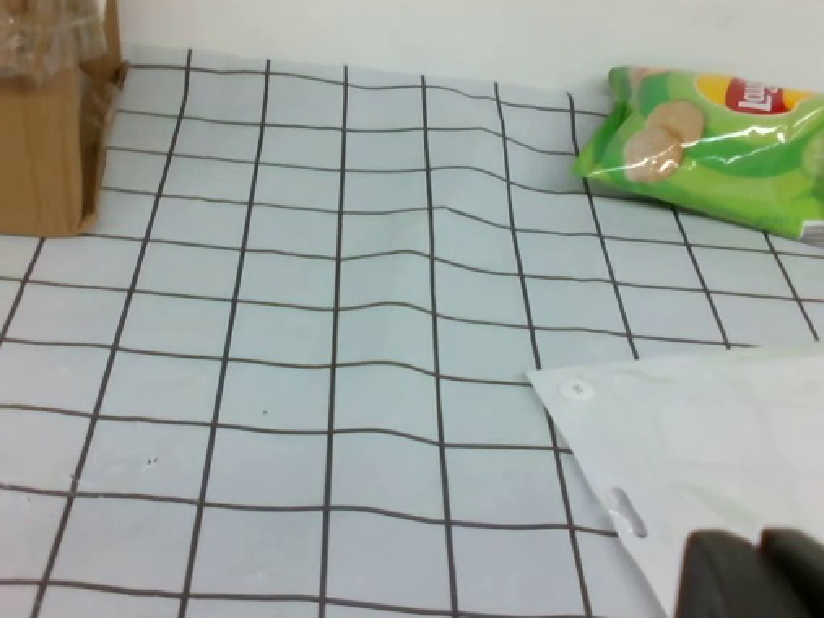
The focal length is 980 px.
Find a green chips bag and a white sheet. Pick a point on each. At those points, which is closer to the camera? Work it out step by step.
Green chips bag: at (745, 147), depth ≈ 50.4 cm
White sheet: at (753, 448), depth ≈ 40.7 cm
Comparison: 40.7 < 50.4
Closer: white sheet
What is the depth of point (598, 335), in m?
0.442
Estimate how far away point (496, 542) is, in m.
0.352
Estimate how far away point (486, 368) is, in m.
0.415
